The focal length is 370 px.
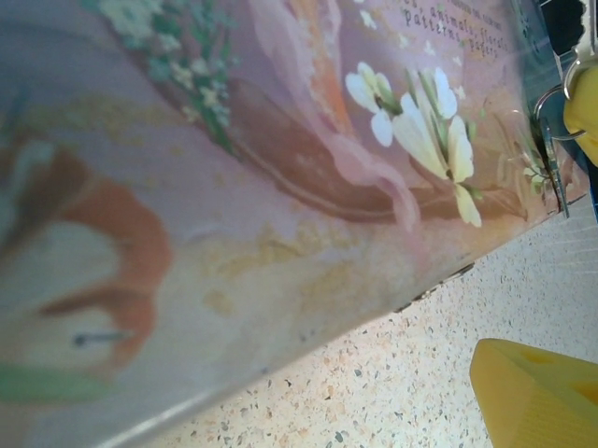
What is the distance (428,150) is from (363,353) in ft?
0.405

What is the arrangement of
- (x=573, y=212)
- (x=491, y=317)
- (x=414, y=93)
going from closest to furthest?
(x=414, y=93)
(x=491, y=317)
(x=573, y=212)

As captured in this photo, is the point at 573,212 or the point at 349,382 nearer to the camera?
the point at 349,382

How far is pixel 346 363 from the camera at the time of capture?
15.4 centimetres

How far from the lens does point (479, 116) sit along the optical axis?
79mm

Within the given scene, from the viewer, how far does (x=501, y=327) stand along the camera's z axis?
25.9 centimetres

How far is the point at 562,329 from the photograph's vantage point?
343 millimetres

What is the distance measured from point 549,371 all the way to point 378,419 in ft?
0.353

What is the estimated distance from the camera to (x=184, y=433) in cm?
10.7

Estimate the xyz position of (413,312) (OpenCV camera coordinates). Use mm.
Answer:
(61, 47, 193)

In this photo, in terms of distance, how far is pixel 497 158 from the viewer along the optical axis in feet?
0.267

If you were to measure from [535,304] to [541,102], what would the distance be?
0.869 ft

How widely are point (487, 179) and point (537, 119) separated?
0.050 m

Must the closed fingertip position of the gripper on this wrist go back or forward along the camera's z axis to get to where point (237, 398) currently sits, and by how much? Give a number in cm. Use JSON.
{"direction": "forward", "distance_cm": 2.7}

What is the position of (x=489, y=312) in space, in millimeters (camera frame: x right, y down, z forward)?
(132, 62, 251)

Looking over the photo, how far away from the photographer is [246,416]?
12.0cm

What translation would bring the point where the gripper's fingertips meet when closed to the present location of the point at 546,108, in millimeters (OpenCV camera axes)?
(73, -69, 15)

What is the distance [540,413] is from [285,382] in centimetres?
8.6

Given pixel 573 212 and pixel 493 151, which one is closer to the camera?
pixel 493 151

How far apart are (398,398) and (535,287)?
0.223m

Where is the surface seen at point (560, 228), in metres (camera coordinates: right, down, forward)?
(0.297, 0.005, 0.409)

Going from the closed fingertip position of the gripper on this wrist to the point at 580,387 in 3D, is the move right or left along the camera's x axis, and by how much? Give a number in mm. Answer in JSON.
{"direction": "right", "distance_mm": 50}

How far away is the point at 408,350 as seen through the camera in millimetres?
184

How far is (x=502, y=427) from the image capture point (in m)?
0.080

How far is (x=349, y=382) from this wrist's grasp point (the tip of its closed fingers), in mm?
72

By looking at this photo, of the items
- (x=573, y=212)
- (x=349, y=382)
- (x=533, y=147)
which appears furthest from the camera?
(x=573, y=212)

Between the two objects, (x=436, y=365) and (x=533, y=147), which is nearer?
(x=533, y=147)
